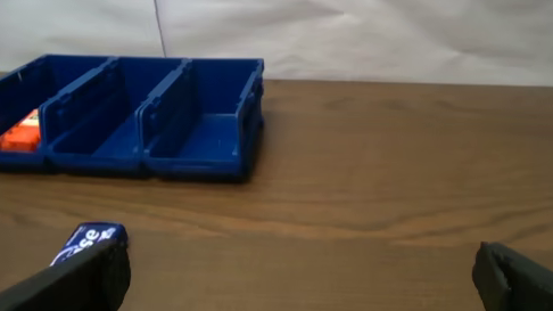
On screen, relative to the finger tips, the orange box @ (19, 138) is higher.
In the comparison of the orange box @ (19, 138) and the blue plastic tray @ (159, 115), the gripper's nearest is the blue plastic tray.
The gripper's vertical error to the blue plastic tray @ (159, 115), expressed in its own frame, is 9.4 cm down.
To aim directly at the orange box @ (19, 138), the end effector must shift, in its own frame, down.
